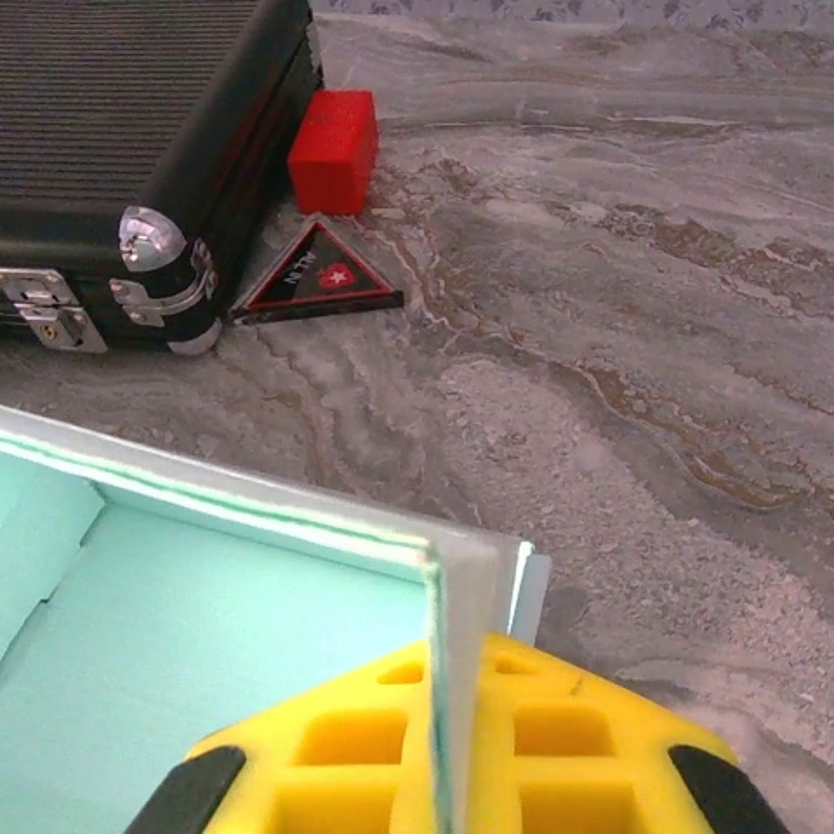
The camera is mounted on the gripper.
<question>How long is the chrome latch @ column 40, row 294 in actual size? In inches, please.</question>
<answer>approximately 1.5 inches</answer>
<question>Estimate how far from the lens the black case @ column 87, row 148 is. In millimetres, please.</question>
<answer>approximately 246 millimetres</answer>
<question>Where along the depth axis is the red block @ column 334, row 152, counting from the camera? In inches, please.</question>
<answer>approximately 11.8 inches</answer>
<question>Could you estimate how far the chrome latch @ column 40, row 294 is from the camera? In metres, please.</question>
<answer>approximately 0.236 metres</answer>
